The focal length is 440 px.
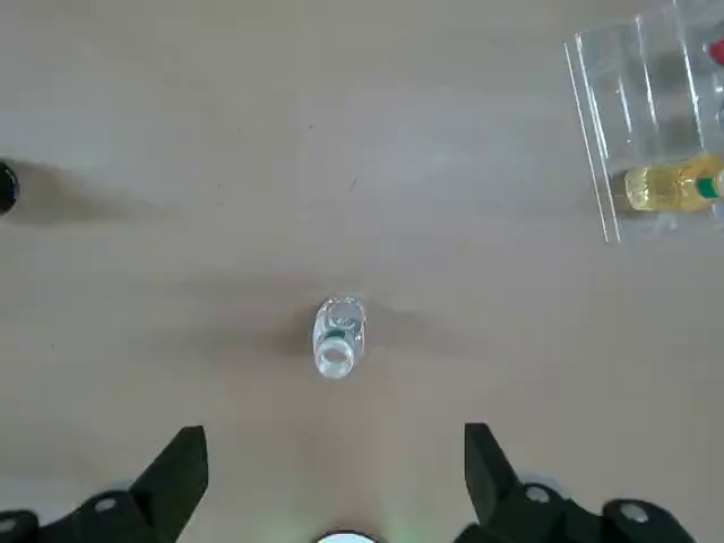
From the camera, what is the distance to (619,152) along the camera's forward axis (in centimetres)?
61.6

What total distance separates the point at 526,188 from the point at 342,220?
26.9cm

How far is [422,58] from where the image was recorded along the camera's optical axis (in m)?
0.604

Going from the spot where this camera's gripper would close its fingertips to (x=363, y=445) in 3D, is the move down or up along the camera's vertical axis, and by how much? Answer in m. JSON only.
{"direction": "down", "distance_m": 0.216}

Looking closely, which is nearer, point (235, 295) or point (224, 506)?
point (235, 295)

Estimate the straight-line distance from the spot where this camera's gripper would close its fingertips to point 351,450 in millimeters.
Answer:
581

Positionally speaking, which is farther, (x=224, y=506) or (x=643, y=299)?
(x=224, y=506)

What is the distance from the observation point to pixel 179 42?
605 mm

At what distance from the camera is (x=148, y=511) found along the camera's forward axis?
0.345 feet

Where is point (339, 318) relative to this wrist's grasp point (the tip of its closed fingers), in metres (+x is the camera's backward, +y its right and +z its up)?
(-0.394, -0.021, -0.002)

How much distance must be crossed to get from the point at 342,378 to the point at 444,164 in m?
0.353

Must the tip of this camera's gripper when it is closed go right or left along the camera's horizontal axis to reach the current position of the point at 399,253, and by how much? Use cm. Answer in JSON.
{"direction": "right", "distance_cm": 6.2}

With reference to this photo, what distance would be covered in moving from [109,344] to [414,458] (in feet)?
1.667

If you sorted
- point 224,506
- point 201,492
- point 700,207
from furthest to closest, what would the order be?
point 224,506, point 700,207, point 201,492

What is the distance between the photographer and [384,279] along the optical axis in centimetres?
65.0

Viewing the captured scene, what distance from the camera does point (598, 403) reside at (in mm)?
671

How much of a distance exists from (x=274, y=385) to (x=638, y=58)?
2.303 feet

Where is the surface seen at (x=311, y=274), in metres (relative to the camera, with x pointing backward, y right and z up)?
(-0.650, -0.077, -0.001)

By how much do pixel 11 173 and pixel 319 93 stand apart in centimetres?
46.3

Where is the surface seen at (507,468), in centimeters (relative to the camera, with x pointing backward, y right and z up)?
(-11.1, 3.7, -5.0)

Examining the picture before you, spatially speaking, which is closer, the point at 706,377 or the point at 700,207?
the point at 700,207

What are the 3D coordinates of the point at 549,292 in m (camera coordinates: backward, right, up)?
(-0.648, 0.275, -0.028)

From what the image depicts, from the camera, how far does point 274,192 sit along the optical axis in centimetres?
63.4

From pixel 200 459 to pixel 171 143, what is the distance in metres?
0.589

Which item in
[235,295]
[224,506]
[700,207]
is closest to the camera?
[700,207]

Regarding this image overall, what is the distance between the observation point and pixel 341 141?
0.622 meters

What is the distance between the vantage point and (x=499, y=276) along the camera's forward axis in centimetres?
64.6
